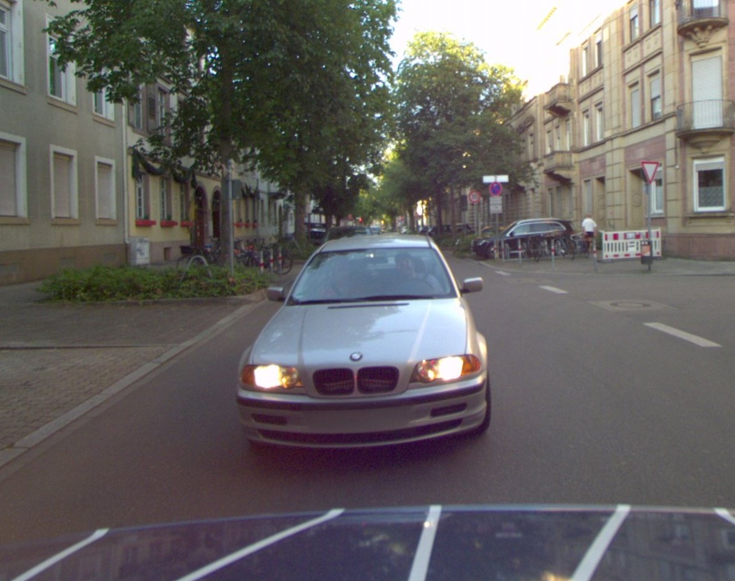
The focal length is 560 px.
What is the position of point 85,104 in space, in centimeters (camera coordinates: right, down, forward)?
(-879, -601, 1850)

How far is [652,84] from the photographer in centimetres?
1956

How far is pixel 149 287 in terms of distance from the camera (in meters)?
12.1

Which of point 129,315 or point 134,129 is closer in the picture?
point 129,315

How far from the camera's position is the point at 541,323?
28.2ft

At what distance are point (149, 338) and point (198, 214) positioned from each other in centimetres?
2216

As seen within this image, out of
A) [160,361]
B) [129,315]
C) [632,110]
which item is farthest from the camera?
[632,110]

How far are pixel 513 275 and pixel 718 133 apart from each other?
7.88 m

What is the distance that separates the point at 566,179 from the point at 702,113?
40.6ft

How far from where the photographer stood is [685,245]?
701 inches

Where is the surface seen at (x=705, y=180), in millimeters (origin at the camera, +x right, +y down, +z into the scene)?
(13646, -4346, 20342)

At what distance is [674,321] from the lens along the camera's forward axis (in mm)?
8420

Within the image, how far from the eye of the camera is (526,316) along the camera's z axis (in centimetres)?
940

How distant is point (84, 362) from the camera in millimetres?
7839

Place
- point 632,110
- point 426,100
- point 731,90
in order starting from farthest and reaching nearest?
point 426,100 → point 632,110 → point 731,90

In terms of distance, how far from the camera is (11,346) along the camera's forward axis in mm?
8825

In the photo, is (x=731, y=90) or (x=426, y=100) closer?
(x=731, y=90)

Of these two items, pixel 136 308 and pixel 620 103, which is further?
pixel 620 103

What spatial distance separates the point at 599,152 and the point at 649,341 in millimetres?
20445

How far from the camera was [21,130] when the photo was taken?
1542 centimetres

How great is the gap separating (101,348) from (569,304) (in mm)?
7916

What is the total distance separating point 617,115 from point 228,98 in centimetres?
1689

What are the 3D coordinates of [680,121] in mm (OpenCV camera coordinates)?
(10878, -5786, 17398)
